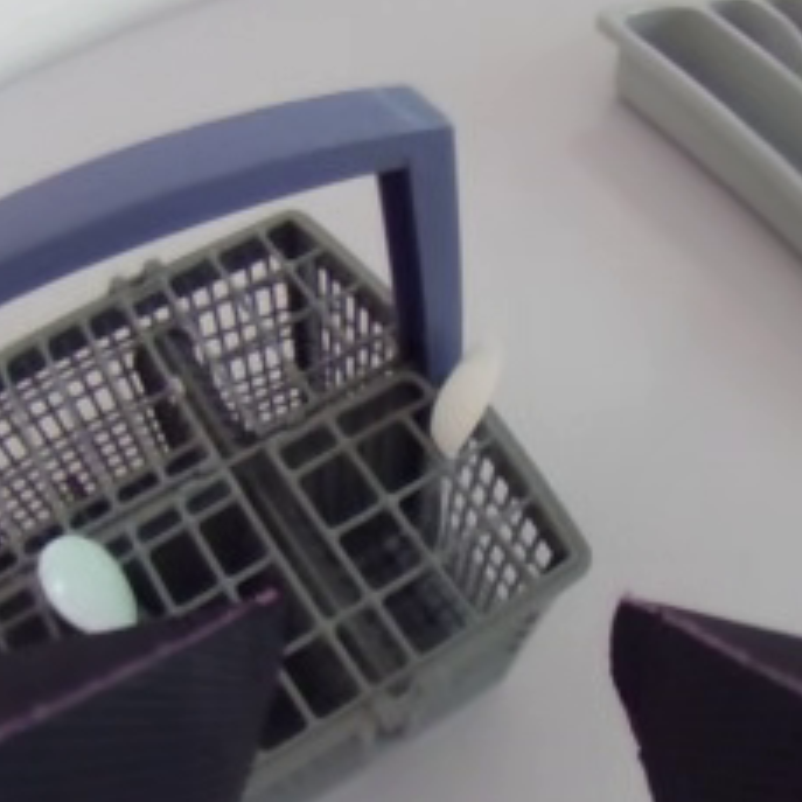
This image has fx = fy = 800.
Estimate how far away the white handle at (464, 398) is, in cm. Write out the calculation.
Physical span ~ 2.8 cm
Endpoints: (438, 451), (489, 350)
Span in the image = sqrt((489 - 438)**2 + (451 - 350)**2) = 113 px
Depth = focal length * physical span / span in the image = 800 * 2.8 / 113 = 19.8 cm
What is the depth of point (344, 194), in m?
0.423
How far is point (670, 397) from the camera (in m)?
0.366
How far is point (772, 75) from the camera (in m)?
0.446
